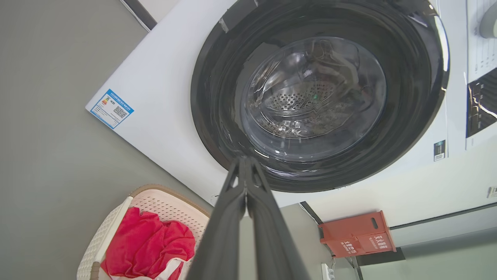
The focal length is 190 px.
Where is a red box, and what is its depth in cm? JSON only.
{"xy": [357, 233], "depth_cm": 121.9}
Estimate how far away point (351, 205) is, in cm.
122.0
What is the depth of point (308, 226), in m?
1.211
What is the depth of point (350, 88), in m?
0.374
